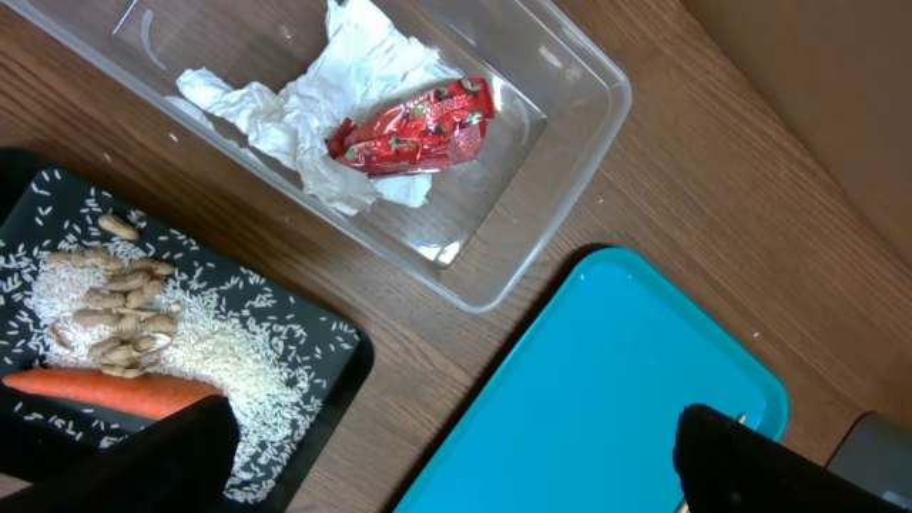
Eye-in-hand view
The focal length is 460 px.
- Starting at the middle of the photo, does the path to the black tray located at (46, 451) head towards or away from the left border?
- towards
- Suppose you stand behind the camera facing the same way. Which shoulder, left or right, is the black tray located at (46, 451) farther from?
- right
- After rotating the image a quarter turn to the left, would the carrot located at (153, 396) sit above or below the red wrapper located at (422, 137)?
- below
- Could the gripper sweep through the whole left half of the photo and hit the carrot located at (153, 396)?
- yes
